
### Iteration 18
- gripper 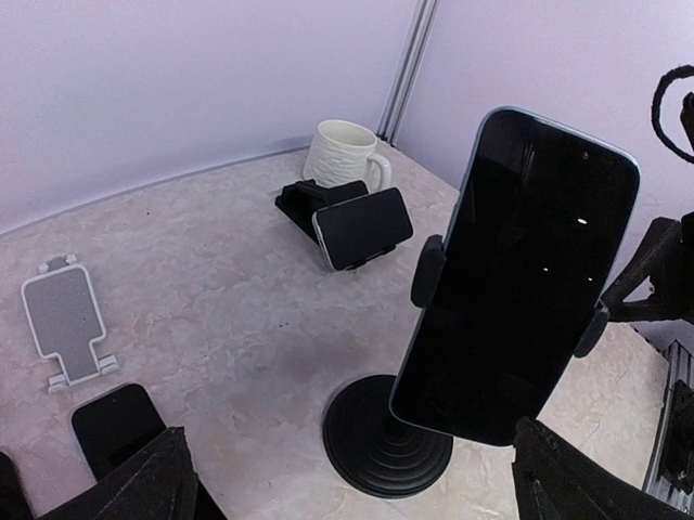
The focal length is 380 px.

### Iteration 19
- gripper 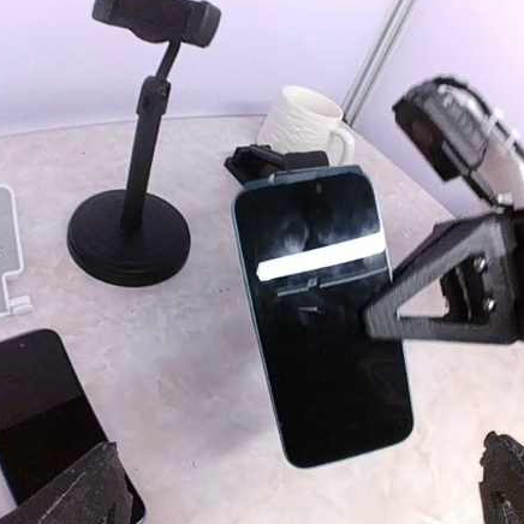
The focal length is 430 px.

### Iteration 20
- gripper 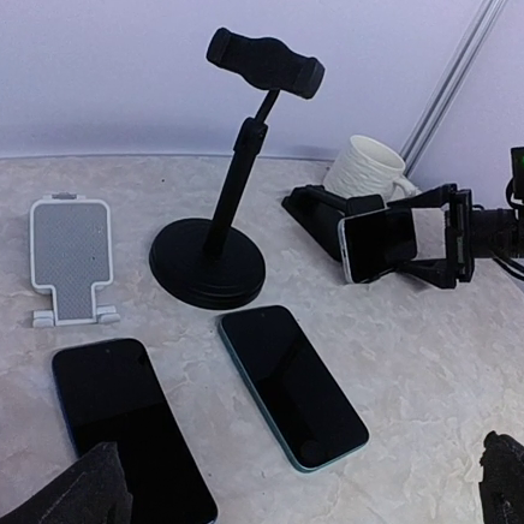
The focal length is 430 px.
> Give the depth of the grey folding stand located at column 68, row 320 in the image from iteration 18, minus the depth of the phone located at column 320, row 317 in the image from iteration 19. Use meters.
0.058
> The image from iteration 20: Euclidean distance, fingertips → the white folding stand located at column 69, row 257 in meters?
0.267
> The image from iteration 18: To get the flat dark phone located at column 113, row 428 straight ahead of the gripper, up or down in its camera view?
down
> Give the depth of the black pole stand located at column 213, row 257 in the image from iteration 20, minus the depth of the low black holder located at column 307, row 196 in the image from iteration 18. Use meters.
-0.111
